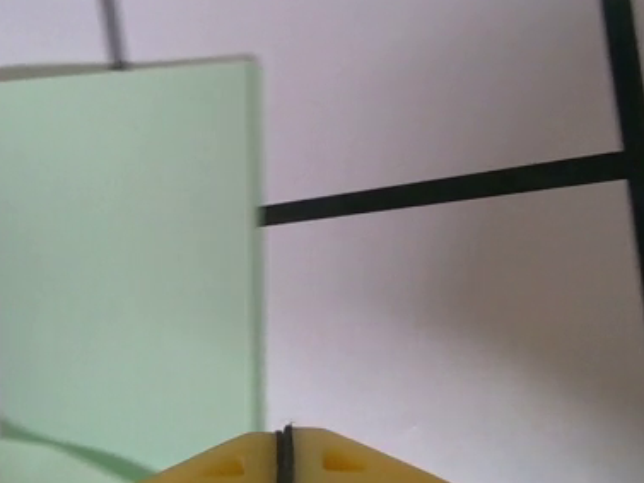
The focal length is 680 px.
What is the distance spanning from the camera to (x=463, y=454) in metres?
0.12

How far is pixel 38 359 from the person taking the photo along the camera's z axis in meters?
0.18

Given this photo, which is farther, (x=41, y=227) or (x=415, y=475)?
(x=41, y=227)

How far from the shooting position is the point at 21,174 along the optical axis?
0.564ft

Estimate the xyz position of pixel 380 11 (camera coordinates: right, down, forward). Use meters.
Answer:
(0.010, -0.038, 0.112)

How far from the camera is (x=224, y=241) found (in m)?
0.14

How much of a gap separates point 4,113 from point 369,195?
0.11m

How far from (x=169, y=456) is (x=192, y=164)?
6.9 centimetres

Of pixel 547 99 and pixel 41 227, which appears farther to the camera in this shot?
pixel 41 227

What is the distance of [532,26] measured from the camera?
100 mm

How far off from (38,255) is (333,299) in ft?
0.30

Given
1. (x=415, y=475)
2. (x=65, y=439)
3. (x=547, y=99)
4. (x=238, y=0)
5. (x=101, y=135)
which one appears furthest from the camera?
(x=65, y=439)

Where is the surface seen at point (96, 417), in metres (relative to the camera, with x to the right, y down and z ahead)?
(-0.057, 0.045, 0.169)

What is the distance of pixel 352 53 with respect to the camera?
0.12 meters

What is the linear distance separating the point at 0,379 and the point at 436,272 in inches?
5.56

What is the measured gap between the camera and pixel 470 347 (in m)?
0.11

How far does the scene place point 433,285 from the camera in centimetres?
11.4
